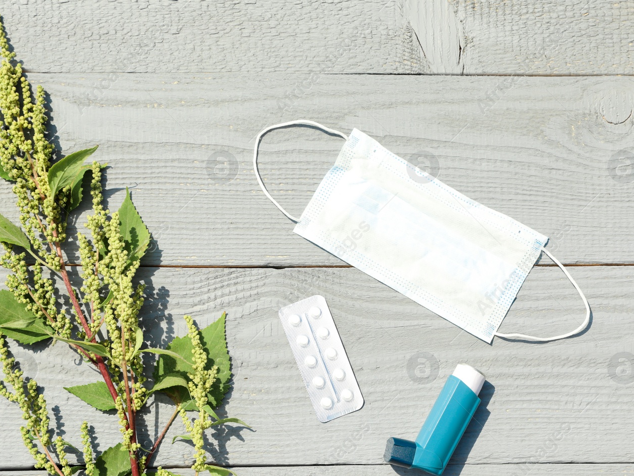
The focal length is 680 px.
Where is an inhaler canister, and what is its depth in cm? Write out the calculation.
Position in the image: (440, 424)
Edge pixels: (409, 466), (480, 372)
Size in pixels = sqrt((480 - 409)**2 + (466 - 372)**2) = 118 px
Actual size ~ 8.9 cm
Depth = focal length * actual size / size in pixels = 680 * 8.9 / 118 = 51.3 cm
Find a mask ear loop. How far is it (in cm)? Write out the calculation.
Position in the image: (257, 154)
Edge pixels: (262, 190), (306, 120)
Size in pixels = sqrt((306 - 262)**2 + (190 - 120)**2) = 83 px
Actual size ~ 6.7 cm
Depth = focal length * actual size / size in pixels = 680 * 6.7 / 83 = 54.9 cm
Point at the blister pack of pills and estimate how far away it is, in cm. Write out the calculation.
Position in the image: (321, 358)
Edge pixels: (299, 301), (342, 414)
Size in pixels = sqrt((342 - 299)**2 + (414 - 301)**2) = 121 px
Actual size ~ 9.5 cm
Depth = focal length * actual size / size in pixels = 680 * 9.5 / 121 = 53.4 cm
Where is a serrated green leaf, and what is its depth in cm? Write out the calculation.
Position in the image: (218, 357)
Edge pixels: (215, 320), (220, 401)
Size in pixels = sqrt((220 - 215)**2 + (401 - 320)**2) = 81 px
Actual size ~ 6.3 cm
Depth = focal length * actual size / size in pixels = 680 * 6.3 / 81 = 52.9 cm
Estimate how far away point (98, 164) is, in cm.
52.5
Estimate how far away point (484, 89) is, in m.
0.550
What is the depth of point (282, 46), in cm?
54.6
